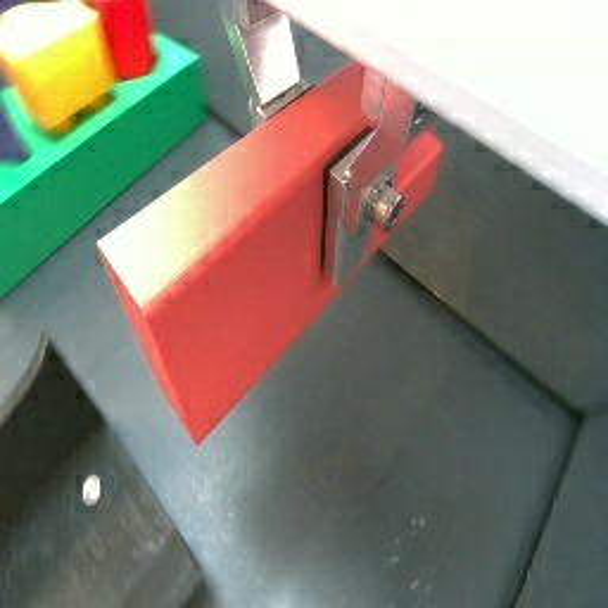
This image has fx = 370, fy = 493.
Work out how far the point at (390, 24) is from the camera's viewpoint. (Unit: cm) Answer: Around 6.7 centimeters.
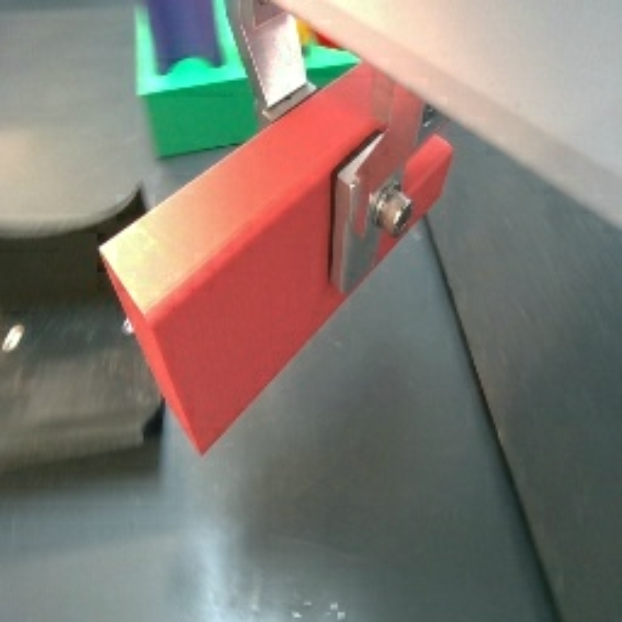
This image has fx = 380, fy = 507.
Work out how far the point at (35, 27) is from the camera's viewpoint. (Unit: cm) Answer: Around 46.5 centimeters.
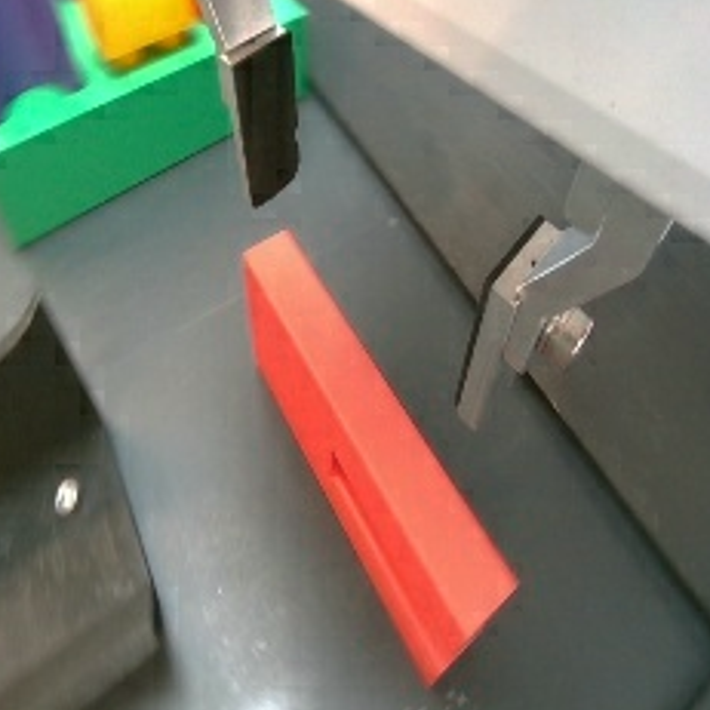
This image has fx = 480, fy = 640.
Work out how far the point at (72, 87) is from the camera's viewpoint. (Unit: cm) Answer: Around 28.8 centimeters.
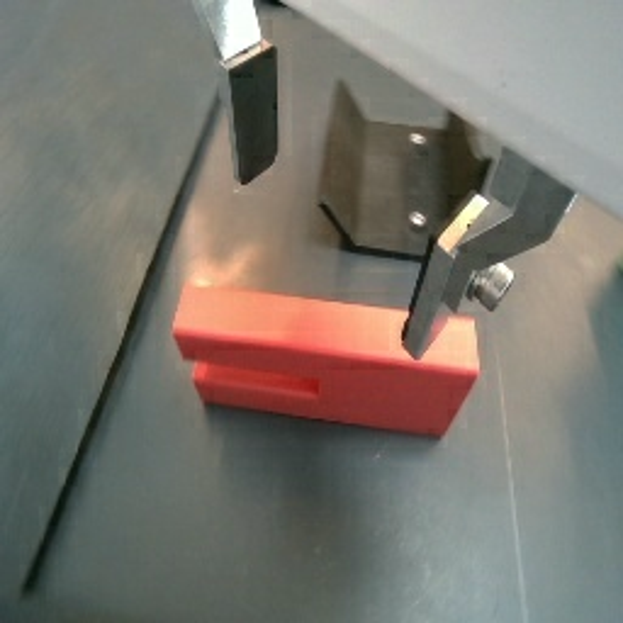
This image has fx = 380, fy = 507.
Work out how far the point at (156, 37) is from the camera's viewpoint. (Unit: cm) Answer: Around 33.9 centimeters.
